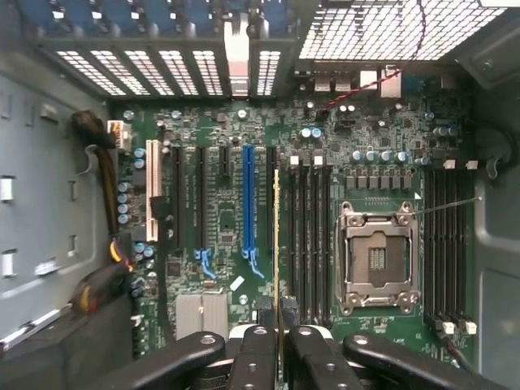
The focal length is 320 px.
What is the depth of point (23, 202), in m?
0.174
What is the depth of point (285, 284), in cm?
28.8
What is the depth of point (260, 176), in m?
0.287
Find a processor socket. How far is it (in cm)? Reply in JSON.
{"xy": [376, 243], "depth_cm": 28.7}
